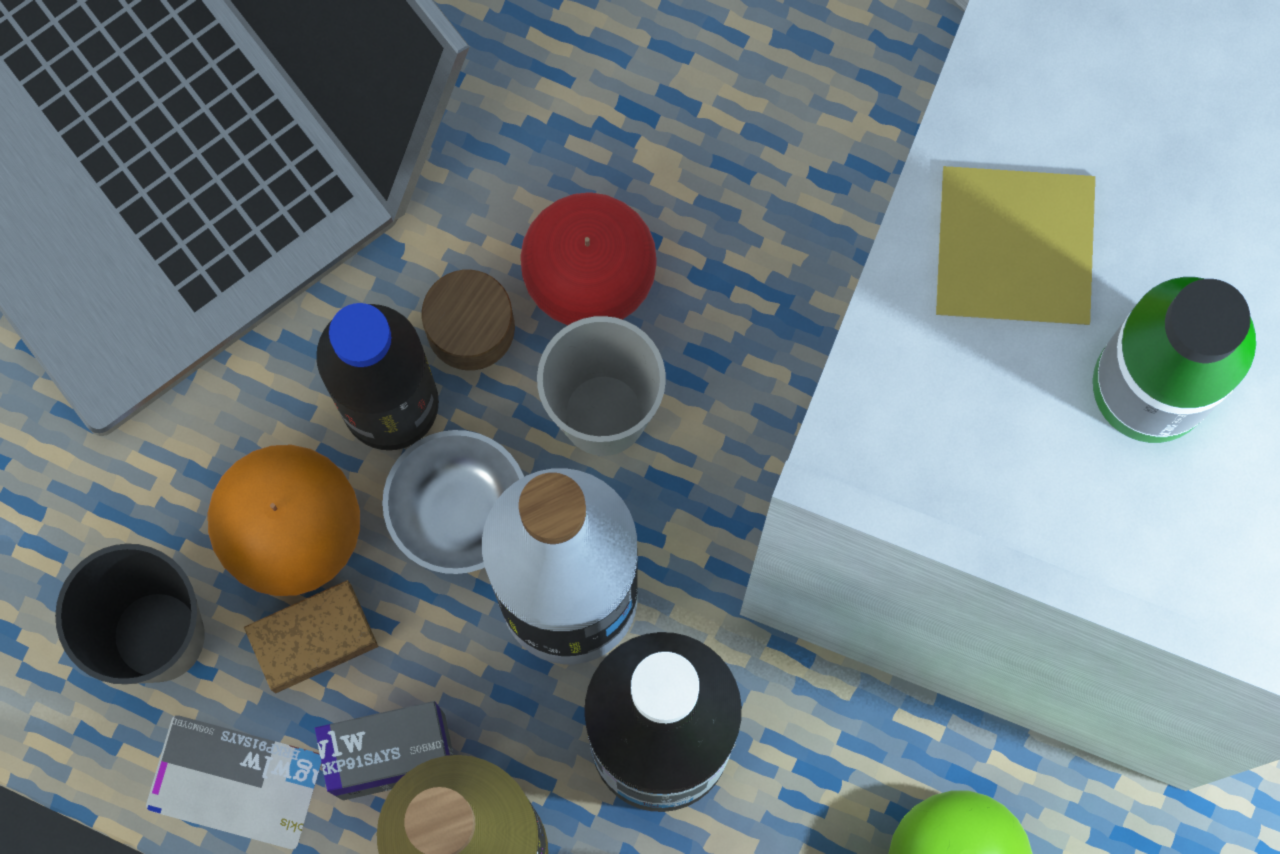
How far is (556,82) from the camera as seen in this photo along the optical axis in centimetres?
157.9

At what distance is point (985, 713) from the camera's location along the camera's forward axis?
150.9cm

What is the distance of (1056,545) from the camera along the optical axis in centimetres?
113.9

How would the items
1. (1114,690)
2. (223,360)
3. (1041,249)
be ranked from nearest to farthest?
(1041,249) → (1114,690) → (223,360)

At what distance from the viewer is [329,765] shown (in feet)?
4.67

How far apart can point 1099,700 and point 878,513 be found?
0.24 m

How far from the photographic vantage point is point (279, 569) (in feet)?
4.79

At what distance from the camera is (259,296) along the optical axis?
1542 millimetres

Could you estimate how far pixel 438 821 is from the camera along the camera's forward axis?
119.9cm

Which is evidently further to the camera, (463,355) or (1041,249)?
(463,355)

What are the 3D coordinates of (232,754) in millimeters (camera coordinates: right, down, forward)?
(-223, 179, 1503)

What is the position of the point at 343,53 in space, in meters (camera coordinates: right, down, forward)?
(-0.160, -0.202, 1.486)

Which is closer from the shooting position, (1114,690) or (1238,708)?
(1238,708)

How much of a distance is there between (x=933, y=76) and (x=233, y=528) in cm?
47.8

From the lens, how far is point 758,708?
1.51 m

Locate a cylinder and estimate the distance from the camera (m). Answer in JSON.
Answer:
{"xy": [468, 319], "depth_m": 1.516}

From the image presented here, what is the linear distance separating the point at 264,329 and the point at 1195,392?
65.1cm

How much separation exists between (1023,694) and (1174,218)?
322 millimetres

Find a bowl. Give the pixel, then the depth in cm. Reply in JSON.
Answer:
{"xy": [446, 498], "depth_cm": 152.8}
